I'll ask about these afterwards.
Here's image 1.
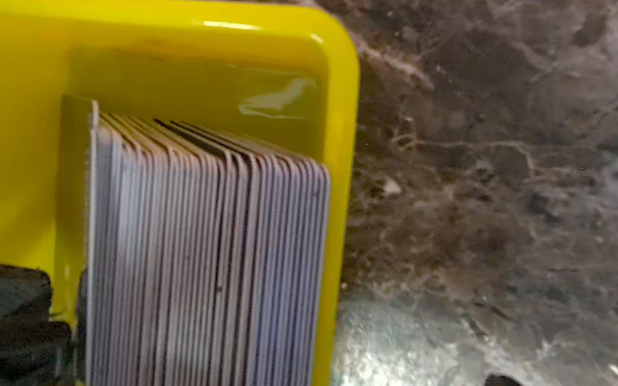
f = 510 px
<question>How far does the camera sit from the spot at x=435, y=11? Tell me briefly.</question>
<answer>Around 125mm.</answer>
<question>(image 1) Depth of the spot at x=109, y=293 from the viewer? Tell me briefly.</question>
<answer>The spot at x=109, y=293 sits about 103mm away.</answer>
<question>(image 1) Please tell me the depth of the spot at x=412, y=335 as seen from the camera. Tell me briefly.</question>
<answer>About 143mm.</answer>
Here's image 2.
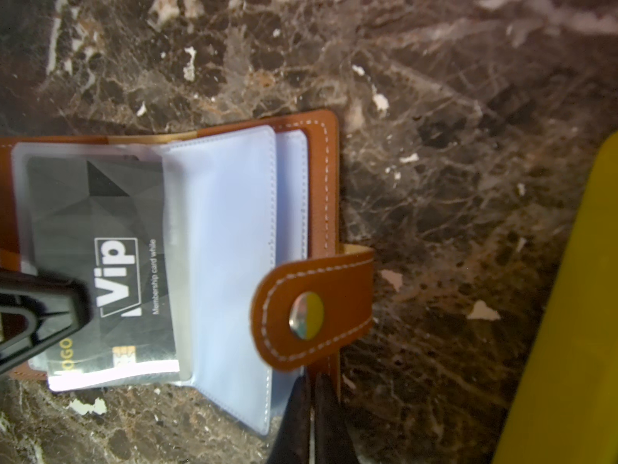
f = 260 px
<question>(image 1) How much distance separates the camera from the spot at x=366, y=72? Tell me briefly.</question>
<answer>About 131mm.</answer>
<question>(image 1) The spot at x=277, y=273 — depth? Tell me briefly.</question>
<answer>That's 97mm.</answer>
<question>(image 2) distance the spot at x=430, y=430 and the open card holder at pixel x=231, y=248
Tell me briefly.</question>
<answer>91mm</answer>
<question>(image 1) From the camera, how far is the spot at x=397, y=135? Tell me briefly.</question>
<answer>I'd say 133mm.</answer>
